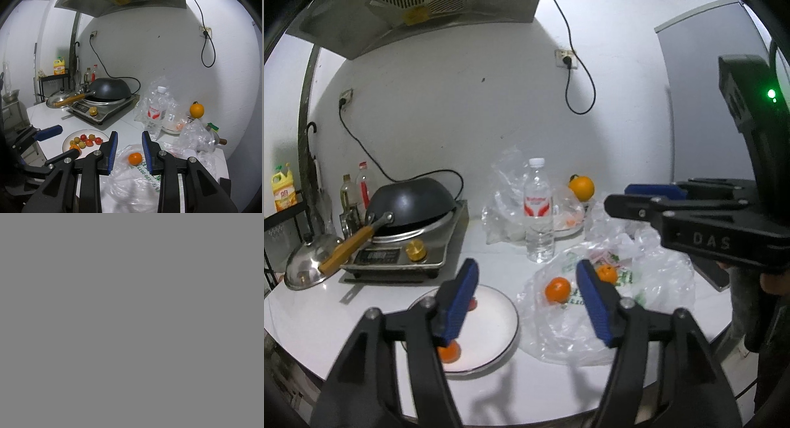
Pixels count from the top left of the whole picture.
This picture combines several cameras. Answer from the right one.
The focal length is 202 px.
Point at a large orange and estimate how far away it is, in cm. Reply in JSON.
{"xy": [581, 187], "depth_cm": 67.5}
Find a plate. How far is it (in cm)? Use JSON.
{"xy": [491, 317], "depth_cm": 28.2}
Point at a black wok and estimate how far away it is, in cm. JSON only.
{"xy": [412, 201], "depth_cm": 46.5}
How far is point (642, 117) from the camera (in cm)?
73.3
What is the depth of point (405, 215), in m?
0.443
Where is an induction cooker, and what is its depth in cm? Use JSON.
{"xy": [402, 253], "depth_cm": 34.7}
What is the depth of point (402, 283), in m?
0.361
